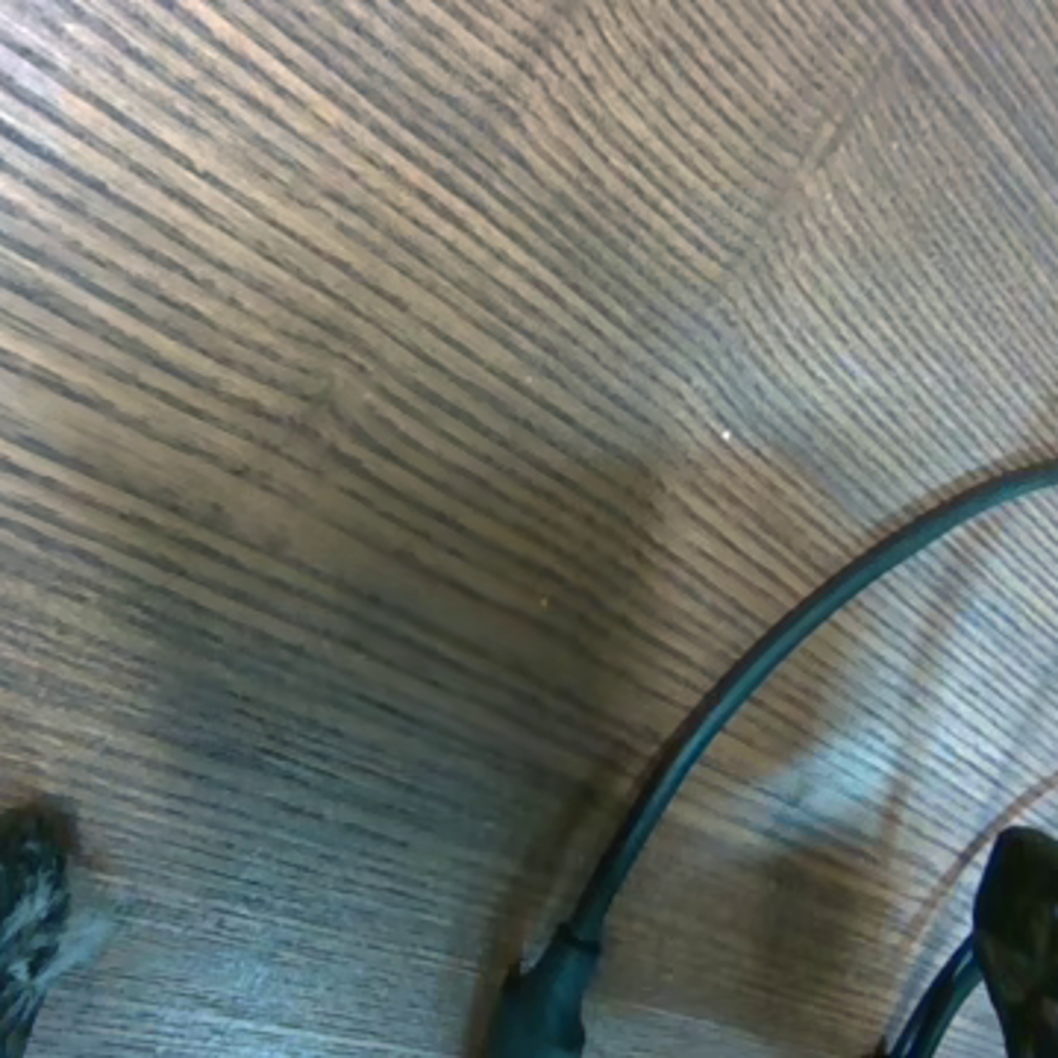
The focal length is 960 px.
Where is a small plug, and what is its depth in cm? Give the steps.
Pixel: (562, 971)
Endpoints: (504, 988), (580, 1000)
Span in pixels = √((580 - 504)² + (1000 - 988)²) = 77 px
Real span ≈ 1.1 cm
Depth = focal length × real span / span in pixels = 960 × 1.1 / 77 = 13.7 cm
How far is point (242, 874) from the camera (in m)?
0.113
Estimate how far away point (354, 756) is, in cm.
11.5
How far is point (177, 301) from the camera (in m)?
0.091
